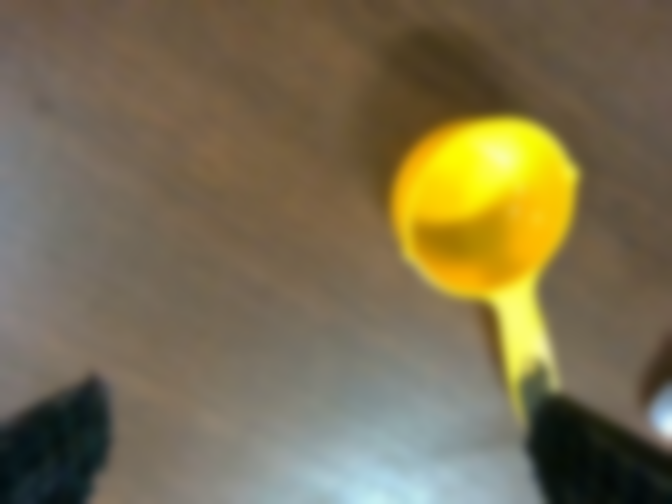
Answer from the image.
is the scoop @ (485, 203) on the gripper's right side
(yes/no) yes
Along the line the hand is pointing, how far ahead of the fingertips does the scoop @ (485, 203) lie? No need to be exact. 4 in
